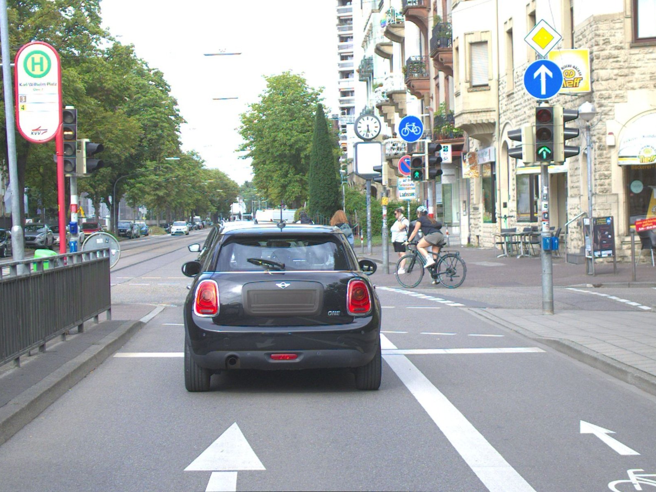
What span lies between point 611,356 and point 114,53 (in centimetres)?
6606

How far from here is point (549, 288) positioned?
87.2 feet

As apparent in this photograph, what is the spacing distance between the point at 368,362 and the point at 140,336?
6.57 m

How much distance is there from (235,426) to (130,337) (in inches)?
268

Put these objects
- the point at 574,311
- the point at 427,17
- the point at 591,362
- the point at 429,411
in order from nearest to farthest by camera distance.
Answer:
the point at 429,411 → the point at 591,362 → the point at 574,311 → the point at 427,17

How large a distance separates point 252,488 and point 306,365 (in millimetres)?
3562

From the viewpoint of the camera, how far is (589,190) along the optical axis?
35.8 metres

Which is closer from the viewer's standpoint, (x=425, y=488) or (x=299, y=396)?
(x=425, y=488)

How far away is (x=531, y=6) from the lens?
4362 centimetres

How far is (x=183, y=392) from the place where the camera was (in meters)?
11.8

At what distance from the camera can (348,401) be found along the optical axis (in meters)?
11.3

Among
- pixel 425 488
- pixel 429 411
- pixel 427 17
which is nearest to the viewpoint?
pixel 425 488

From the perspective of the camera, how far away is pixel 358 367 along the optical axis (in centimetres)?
1132

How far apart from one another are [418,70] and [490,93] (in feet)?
67.8

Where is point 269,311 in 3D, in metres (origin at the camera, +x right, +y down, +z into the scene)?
(-0.47, 0.52, 11.26)

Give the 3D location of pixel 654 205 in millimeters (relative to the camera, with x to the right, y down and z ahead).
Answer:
(9192, -1137, 39662)

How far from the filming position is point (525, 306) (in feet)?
74.0

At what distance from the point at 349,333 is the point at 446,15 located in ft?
156

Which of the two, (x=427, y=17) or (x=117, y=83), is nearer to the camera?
(x=427, y=17)

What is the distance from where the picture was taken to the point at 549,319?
19.6 meters

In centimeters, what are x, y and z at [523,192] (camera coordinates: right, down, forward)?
(628, -172, 4516)

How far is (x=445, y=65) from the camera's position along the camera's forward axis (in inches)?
2611

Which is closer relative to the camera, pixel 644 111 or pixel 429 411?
pixel 429 411
